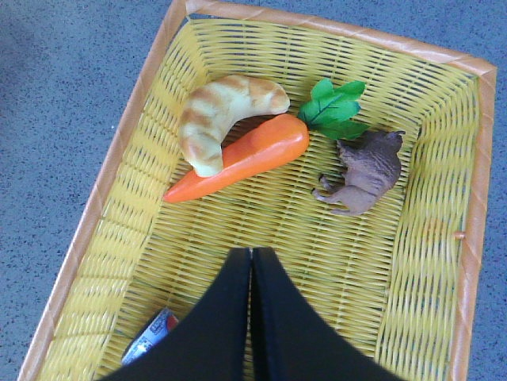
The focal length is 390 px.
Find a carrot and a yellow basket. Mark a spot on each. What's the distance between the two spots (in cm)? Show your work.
Carrot: at (280, 139), depth ≈ 33.5 cm
Yellow basket: at (388, 274), depth ≈ 34.3 cm
Gap across the image ≈ 15.1 cm
Depth gap = 34.3 - 33.5 = 0.8 cm
Distance = sqrt(gap across the image^2 + depth gap^2) = sqrt(15.1^2 + 0.8^2) = 15.1 cm
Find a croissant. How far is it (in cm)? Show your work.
Pixel: (233, 98)
Edge pixels: (183, 153), (263, 79)
Size in the image = sqrt((263 - 183)^2 + (153 - 79)^2) = 109 px
Real size ≈ 10.0 cm
Distance = focal length * real size / size in the image = 390 * 10.0 / 109 = 35.8 cm
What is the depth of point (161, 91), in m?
0.337
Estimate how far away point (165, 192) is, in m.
0.358
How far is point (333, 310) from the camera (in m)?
0.336
